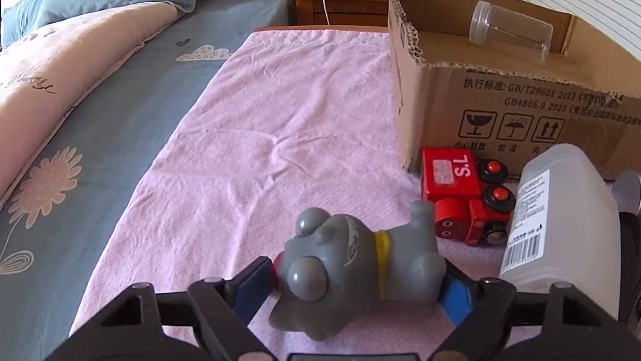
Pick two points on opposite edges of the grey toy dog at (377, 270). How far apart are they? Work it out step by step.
Physical size: about 6.5 cm
Edge pixels: (278, 276), (446, 266)
Size in the image = sqrt((446 - 278)^2 + (276 - 266)^2) = 168 px
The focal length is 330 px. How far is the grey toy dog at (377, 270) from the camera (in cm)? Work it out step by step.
Distance = focal length * physical size / size in the image = 330 * 6.5 / 168 = 12.8 cm
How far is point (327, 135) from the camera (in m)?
0.234
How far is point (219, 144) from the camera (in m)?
0.230
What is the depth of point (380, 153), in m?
0.223
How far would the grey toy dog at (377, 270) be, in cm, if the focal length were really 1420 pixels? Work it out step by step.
Distance = focal length * physical size / size in the image = 1420 * 6.5 / 168 = 54.9 cm
